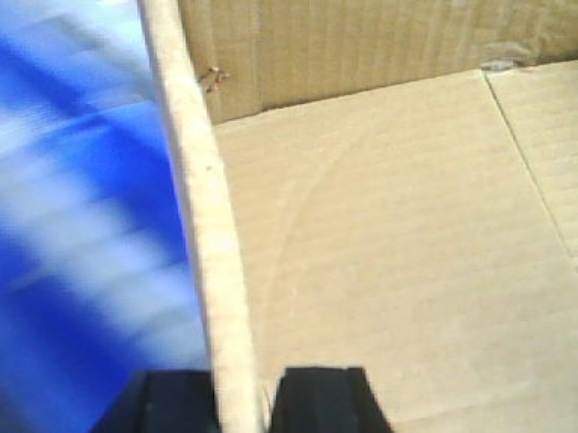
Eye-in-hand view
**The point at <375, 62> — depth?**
34.7 centimeters

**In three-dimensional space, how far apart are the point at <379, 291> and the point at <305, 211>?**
4.8 centimeters

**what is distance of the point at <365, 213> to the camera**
32.8 centimeters

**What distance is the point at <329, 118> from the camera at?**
35.3 centimeters

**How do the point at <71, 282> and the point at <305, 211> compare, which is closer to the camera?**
the point at <305, 211>

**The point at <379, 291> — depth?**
30.7 centimeters

